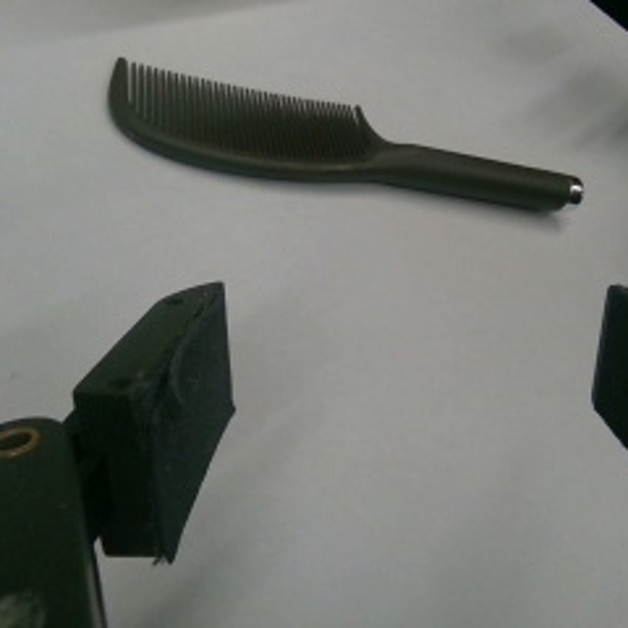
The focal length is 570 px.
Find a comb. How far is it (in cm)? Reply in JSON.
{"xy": [325, 134], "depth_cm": 24.4}
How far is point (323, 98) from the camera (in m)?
0.269
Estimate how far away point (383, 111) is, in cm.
28.5
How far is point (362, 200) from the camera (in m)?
0.241
